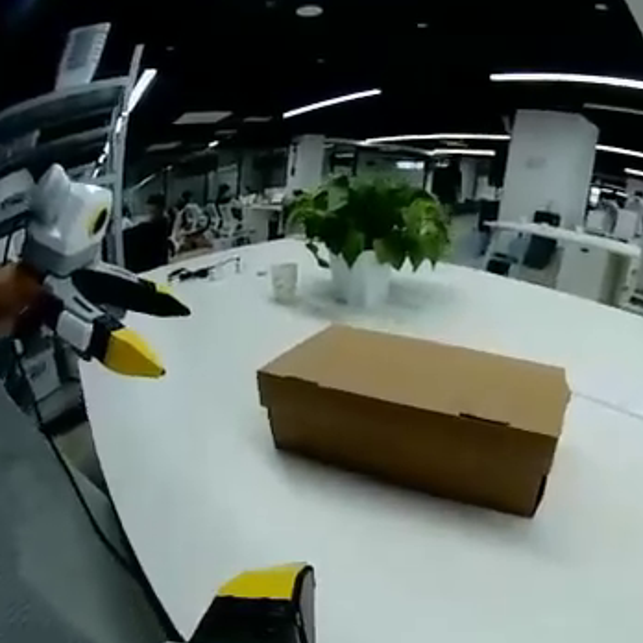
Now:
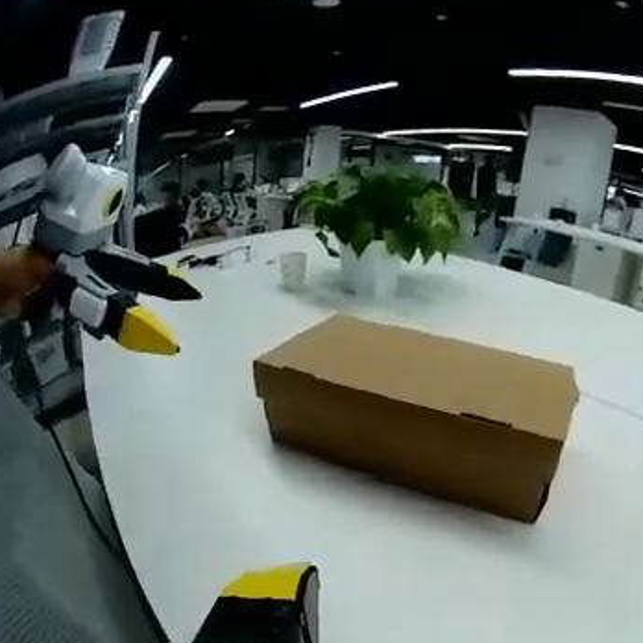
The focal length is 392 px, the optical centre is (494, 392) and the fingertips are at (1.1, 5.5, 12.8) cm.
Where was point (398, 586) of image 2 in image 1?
[404, 581]
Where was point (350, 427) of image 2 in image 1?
[351, 432]
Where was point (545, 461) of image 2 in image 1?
[541, 457]
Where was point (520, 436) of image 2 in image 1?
[516, 435]
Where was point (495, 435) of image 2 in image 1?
[492, 434]
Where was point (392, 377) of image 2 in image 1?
[390, 383]
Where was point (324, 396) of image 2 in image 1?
[326, 402]
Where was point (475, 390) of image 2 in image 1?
[471, 392]
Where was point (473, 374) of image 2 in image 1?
[469, 377]
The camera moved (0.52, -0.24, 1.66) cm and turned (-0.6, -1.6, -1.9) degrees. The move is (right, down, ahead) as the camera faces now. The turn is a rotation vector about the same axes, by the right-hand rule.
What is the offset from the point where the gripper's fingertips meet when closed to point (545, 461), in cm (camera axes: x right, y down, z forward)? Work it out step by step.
In image 1: (541, 457)
Lens distortion: small
Without the rotation = (541, 457) rotated by (0.6, 1.6, 1.9) degrees = (550, 455)
Disparity in y = 455 − 461 = -6 px, too small to triangulate
Estimated depth ≈ 29.7 cm
Right of the camera ≈ 4.0 cm
Down from the camera ≈ 5.3 cm
Offset = (right, down, depth) − fingertips = (4.0, 5.3, 29.7) − (1.1, 5.5, 12.8) = (2.9, -0.2, 16.9) cm
Would the fingertips close on that exact spot? no
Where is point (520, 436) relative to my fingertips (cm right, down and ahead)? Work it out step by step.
In image 1: (516, 435)
Lens distortion: small
Without the rotation = (516, 435) rotated by (0.6, 1.6, 1.9) degrees = (526, 432)
Disparity in x = 526 − 520 = 6 px, too small to triangulate
Estimated depth ≈ 29.3 cm
Right of the camera = (x − centre x) × depth ÷ focal length = (520 − 494) × 29.3 ÷ 392 = 1.9 cm
Down from the camera = (y − centre y) × depth ÷ focal length = (436 − 392) × 29.3 ÷ 392 = 3.3 cm
Offset = (right, down, depth) − fingertips = (1.9, 3.3, 29.3) − (1.1, 5.5, 12.8) = (0.8, -2.2, 16.5) cm
Would the fingertips close on that exact spot? no
